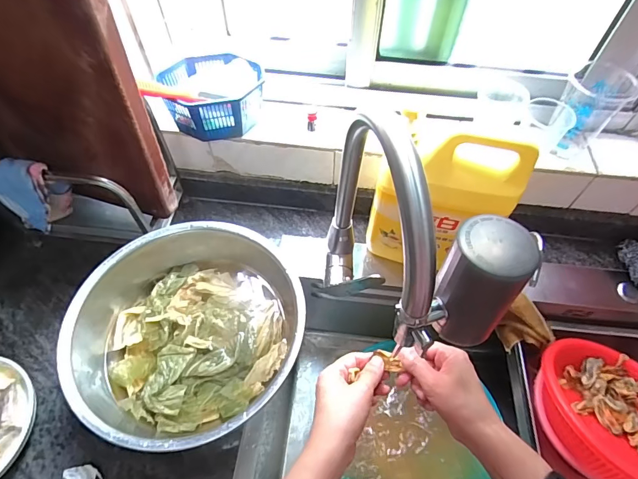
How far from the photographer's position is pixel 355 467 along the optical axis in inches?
22.59

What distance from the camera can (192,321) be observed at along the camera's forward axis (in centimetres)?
53.7

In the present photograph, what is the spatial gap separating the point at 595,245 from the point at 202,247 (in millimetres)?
671

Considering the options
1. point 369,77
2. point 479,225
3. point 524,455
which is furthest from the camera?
point 369,77

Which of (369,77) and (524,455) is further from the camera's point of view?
(369,77)

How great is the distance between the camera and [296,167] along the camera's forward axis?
64.7 cm

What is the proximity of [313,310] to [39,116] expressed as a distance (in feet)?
1.752

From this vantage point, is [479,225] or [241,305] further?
[241,305]

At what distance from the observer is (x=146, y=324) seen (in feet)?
1.760

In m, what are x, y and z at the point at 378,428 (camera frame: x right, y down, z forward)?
(0.093, 0.294, 0.603)

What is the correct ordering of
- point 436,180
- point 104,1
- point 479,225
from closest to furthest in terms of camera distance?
point 479,225
point 104,1
point 436,180

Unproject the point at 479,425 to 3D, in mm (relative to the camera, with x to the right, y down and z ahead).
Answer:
(149, 172, 354)

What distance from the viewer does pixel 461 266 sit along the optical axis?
0.283m

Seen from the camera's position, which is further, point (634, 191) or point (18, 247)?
point (18, 247)

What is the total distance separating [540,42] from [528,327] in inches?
18.09

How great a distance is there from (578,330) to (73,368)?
730mm

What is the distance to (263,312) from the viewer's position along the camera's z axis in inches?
21.48

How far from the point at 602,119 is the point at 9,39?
75.5cm

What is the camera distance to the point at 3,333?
574mm

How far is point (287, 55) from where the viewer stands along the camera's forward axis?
2.083 ft

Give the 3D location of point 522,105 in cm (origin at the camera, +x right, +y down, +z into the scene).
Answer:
(28.2, -18.5, 52.5)

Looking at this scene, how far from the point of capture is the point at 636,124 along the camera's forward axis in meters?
0.595

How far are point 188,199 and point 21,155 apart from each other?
0.793 ft
